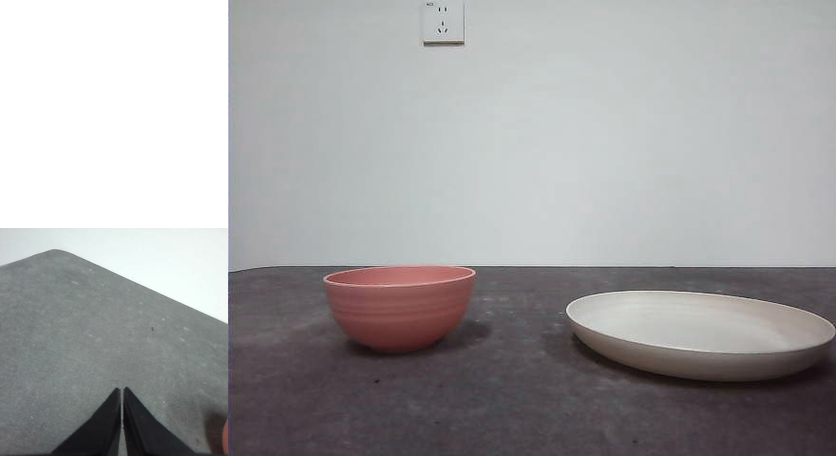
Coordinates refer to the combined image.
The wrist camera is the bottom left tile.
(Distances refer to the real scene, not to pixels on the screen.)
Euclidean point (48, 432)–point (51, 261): 47.8 cm.
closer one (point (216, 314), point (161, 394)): Point (161, 394).
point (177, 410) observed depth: 30.1 cm.
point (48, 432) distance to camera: 21.3 cm.
